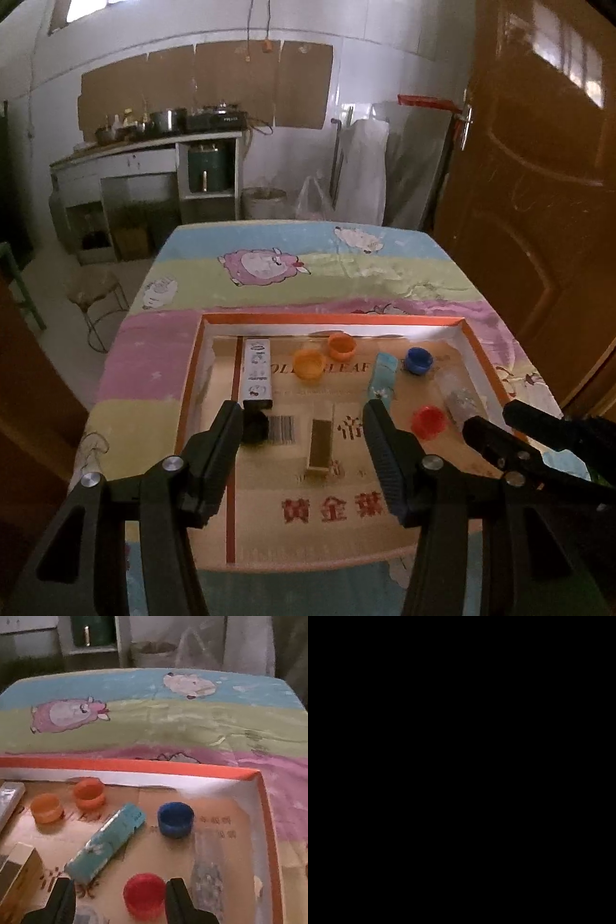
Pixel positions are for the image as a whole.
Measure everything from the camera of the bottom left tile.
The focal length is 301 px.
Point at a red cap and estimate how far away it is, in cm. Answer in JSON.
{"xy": [143, 896], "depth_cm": 19.5}
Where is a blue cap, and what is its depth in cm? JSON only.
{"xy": [175, 819], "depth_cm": 24.1}
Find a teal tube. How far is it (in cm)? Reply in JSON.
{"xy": [106, 847], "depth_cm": 22.7}
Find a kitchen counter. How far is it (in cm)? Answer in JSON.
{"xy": [31, 617], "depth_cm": 133.3}
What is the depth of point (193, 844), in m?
0.24
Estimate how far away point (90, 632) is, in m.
1.47
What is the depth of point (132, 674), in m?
0.50
